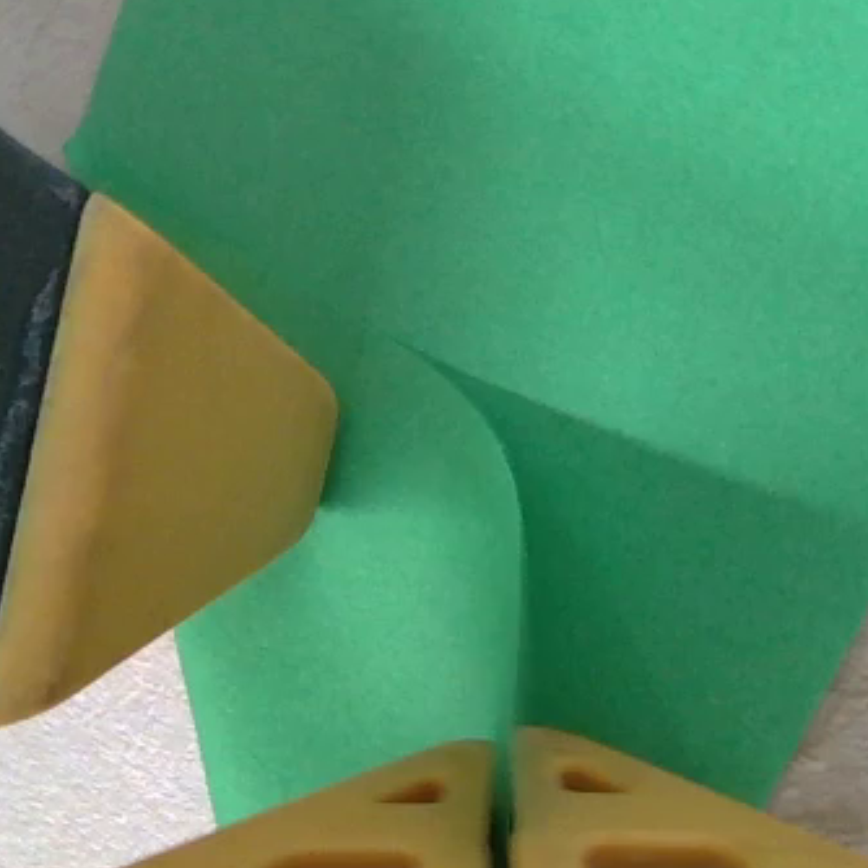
side offset from the gripper to the paper at (676, 126) - 1.4cm to the right.
gripper approach offset of the paper at (676, 126) - 2.1cm.
Camera frame vertical offset sign from the gripper axis for the paper at (676, 126) - Up.
